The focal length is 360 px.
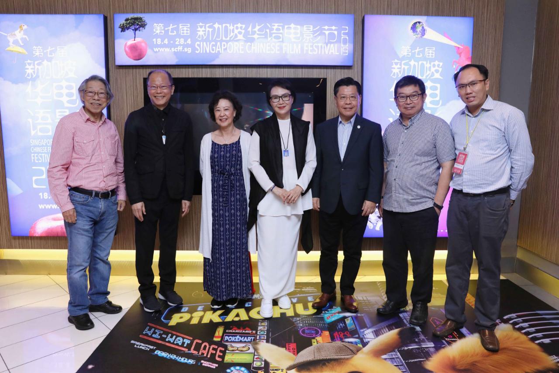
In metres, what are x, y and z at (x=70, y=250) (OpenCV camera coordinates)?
(-1.59, 0.48, 2.74)

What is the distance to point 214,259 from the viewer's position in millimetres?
2930

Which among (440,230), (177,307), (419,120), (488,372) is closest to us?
(488,372)

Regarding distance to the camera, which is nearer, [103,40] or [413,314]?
[413,314]

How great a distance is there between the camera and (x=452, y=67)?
3512 millimetres

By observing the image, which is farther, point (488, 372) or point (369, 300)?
point (369, 300)

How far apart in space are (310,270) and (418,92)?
2072 millimetres

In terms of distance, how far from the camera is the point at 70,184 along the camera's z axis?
267 centimetres

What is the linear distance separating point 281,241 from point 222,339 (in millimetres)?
833

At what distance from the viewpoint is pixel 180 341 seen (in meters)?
2.53

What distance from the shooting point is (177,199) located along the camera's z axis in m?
2.96

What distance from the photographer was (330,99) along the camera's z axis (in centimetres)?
357

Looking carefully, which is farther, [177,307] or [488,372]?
[177,307]

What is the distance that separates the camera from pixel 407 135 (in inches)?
103

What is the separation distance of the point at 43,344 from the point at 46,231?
1.51 meters

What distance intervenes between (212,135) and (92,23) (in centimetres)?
177

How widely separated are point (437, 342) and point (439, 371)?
0.34 metres

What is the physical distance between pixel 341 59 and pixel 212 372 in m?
2.86

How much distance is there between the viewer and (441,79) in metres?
3.52

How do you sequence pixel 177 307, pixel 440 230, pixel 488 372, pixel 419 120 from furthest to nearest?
pixel 440 230 > pixel 177 307 > pixel 419 120 > pixel 488 372

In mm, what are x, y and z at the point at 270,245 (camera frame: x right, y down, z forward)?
(-75, 472, 2863)

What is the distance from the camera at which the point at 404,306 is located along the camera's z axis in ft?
9.77

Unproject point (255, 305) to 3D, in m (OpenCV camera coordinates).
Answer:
(-0.20, 1.01, 3.08)
